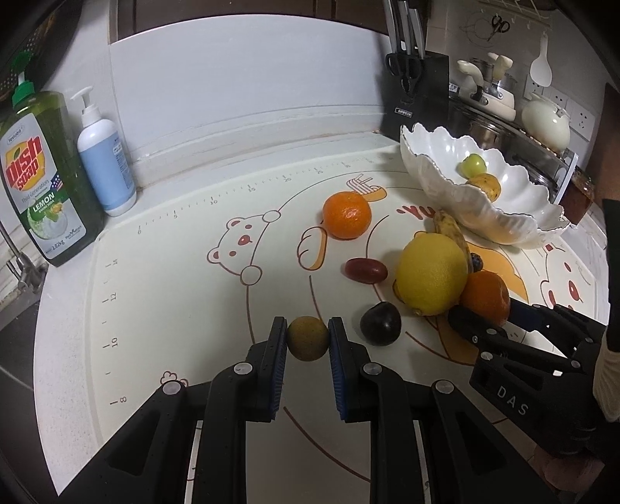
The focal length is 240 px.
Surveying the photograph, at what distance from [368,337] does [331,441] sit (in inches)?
2.77

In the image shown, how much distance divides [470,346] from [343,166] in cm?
28.7

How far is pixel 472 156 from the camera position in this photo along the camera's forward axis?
0.30 meters

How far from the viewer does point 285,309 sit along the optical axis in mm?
170

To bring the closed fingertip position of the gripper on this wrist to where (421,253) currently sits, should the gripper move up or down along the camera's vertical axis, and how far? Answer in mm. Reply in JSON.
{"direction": "up", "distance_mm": 41}

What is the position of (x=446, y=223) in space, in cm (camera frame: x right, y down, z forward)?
(13.8, -3.9, 20.6)

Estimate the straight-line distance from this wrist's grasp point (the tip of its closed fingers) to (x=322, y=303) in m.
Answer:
0.05

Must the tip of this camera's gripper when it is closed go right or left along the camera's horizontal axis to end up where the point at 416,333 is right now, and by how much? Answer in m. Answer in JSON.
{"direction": "right", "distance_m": 0.080}

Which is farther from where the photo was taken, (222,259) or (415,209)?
(415,209)

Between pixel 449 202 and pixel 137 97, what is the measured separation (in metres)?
0.43

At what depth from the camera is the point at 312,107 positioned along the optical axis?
14.93 inches

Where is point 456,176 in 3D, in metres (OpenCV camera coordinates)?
(0.255, -0.148, 0.331)

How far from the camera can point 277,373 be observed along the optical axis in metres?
0.08

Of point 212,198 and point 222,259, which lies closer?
point 222,259

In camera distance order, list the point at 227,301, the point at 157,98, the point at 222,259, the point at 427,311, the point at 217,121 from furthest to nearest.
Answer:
the point at 217,121 > the point at 157,98 > the point at 222,259 > the point at 227,301 > the point at 427,311

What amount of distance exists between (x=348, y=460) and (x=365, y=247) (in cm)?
17.3

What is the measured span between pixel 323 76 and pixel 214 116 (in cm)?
21.3

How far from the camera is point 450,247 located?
0.14 metres

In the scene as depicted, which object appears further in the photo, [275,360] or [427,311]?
[427,311]

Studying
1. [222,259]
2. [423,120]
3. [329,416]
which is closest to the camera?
[329,416]

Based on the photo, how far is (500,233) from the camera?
0.616 ft

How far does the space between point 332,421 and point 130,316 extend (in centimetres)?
17.3

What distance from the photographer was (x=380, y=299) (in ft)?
0.58

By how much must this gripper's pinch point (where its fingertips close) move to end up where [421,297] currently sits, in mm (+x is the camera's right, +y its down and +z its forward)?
(74, -13, 10)

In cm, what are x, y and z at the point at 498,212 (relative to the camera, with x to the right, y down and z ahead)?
(18.2, -4.8, 16.9)

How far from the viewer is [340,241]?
219mm

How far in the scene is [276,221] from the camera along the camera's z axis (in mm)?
237
